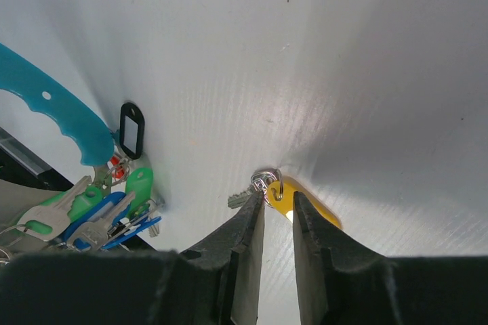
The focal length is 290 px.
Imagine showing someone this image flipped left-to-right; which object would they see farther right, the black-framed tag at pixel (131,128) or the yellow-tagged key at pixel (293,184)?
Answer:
the black-framed tag
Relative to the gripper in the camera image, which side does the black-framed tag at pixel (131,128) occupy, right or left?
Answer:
left
